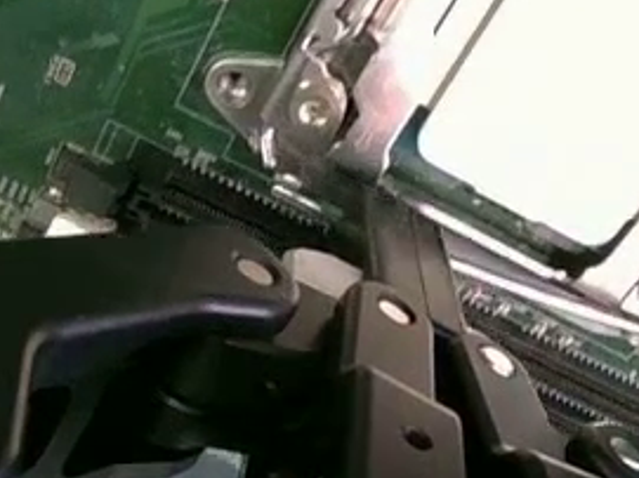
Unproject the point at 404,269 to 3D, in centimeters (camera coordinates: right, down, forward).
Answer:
(1.2, 0.5, 13.3)

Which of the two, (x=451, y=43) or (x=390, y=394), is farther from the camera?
(x=451, y=43)

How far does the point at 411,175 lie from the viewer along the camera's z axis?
154 millimetres

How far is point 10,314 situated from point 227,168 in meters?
0.078

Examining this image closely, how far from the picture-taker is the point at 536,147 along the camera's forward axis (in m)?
0.149

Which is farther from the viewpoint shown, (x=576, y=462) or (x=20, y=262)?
(x=576, y=462)

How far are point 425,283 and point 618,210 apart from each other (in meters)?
0.042

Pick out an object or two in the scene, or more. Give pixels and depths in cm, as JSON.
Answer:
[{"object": "cpu", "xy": [593, 67], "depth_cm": 14.2}]

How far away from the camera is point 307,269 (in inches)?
5.07

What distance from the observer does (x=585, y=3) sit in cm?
13.7

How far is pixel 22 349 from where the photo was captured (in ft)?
0.267

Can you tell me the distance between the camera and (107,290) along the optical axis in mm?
95

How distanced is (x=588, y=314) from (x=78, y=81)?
97 millimetres

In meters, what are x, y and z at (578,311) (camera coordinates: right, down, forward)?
(0.047, 0.013, 0.169)

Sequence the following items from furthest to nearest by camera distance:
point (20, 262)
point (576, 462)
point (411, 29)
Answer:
point (411, 29)
point (576, 462)
point (20, 262)

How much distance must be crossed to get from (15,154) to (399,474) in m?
0.102

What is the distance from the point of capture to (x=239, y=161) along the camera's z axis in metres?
0.159

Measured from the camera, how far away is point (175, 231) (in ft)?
0.365
